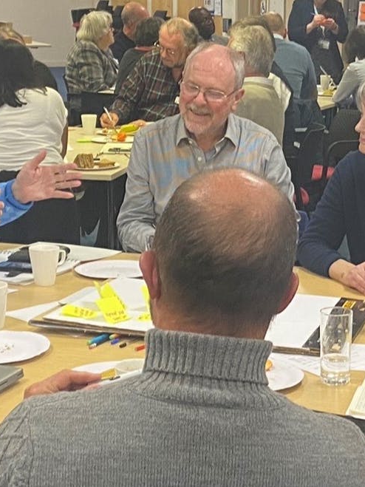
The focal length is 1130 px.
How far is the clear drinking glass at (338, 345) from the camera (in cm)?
232.4
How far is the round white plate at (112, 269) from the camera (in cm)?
329.5
